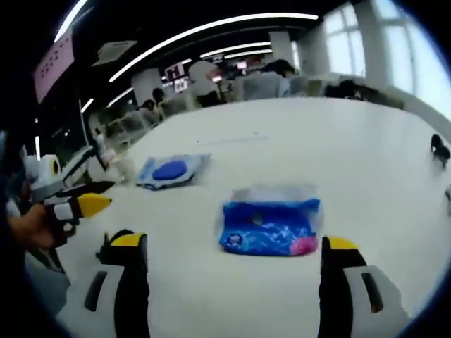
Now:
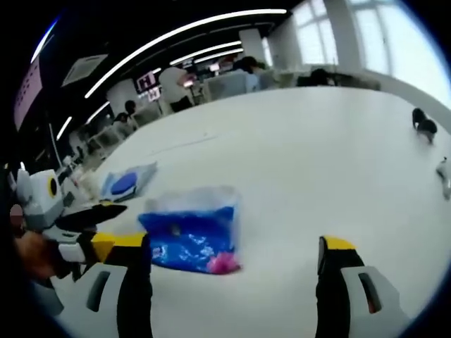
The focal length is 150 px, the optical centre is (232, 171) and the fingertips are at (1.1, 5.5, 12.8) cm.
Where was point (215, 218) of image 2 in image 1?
[300, 209]
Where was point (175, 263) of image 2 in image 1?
[256, 249]
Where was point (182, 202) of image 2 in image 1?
[270, 193]
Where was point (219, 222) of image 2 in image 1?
[302, 212]
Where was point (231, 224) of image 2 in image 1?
[312, 214]
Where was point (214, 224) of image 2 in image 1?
[296, 214]
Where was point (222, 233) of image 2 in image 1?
[303, 222]
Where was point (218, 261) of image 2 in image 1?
[300, 245]
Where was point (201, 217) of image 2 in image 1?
[290, 207]
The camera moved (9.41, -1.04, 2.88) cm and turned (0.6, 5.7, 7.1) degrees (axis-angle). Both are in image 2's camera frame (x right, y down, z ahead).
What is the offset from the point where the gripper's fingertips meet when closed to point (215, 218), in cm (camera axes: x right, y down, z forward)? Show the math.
Same point in image 1: (300, 209)
Lens distortion: too large to triangulate
Depth by eye ≈ 15.6 cm
Right of the camera ≈ -1.8 cm
Down from the camera ≈ 5.1 cm
Offset = (right, down, depth) − fingertips = (-1.8, 5.1, 15.6) − (1.1, 5.5, 12.8) = (-2.9, -0.4, 2.8) cm
Would closing now pinch that exact spot? no
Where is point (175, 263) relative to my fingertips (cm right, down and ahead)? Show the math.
Same point in image 1: (256, 249)
Lens distortion: too large to triangulate
Depth by eye ≈ 14.3 cm
Right of the camera ≈ -6.8 cm
Down from the camera ≈ 10.8 cm
Offset = (right, down, depth) − fingertips = (-6.8, 10.8, 14.3) − (1.1, 5.5, 12.8) = (-7.9, 5.3, 1.5) cm
Would closing now pinch that exact spot? no
